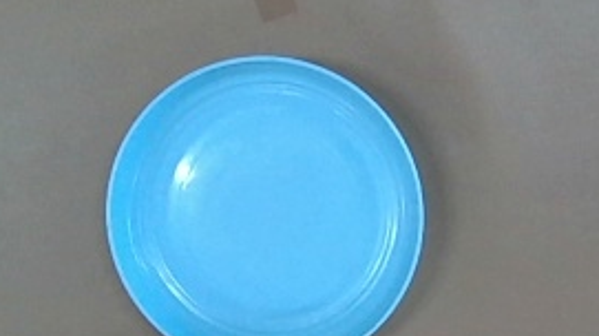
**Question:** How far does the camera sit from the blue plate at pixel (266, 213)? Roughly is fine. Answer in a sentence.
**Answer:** It's roughly 0.55 m from the lens.

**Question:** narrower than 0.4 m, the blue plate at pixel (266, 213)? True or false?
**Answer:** True.

